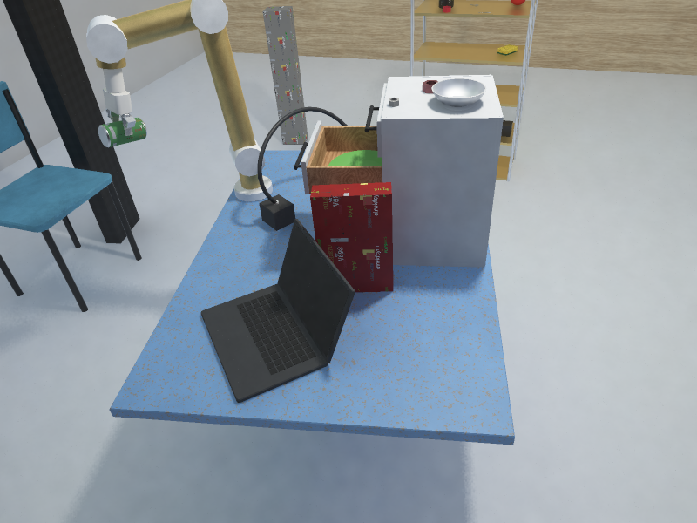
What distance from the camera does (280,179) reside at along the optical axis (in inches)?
75.48

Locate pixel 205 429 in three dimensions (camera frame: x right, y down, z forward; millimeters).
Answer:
(-489, 573, 1817)

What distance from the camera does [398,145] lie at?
126.5 centimetres

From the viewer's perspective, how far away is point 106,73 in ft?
4.835

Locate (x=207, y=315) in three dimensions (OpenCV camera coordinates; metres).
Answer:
(-0.360, 0.137, 1.362)

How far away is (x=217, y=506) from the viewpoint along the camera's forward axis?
1600 millimetres

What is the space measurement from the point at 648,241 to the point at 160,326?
2.188 metres

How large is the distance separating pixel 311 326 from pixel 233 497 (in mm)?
708

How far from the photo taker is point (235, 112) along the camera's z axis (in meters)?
1.638

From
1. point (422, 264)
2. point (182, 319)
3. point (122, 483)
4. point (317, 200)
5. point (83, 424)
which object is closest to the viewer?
point (317, 200)

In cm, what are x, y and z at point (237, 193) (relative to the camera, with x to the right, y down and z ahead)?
(-37.8, -23.0, 181.0)

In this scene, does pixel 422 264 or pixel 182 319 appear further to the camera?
pixel 422 264

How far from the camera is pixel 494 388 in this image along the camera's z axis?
1.141 m

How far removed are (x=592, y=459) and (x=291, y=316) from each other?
105.7 cm

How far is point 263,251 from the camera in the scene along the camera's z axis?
1.583 metres

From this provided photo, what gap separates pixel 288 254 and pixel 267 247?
23.3cm

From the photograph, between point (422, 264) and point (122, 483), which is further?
point (122, 483)

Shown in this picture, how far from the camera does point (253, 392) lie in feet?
3.799

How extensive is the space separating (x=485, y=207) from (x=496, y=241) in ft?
4.120

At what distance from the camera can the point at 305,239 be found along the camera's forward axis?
1.306m

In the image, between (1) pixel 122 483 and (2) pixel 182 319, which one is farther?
(1) pixel 122 483

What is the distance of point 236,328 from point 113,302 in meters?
1.301

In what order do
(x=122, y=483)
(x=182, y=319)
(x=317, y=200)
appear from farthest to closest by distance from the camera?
(x=122, y=483) → (x=182, y=319) → (x=317, y=200)
